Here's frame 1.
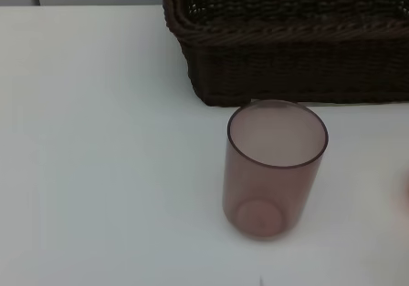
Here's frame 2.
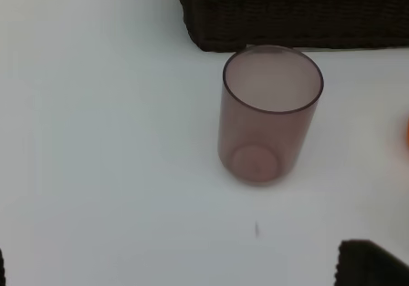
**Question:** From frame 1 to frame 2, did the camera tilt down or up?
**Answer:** down

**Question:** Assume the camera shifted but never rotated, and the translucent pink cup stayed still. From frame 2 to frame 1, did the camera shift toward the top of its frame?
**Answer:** yes

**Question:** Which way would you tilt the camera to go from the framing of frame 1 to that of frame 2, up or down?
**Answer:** down

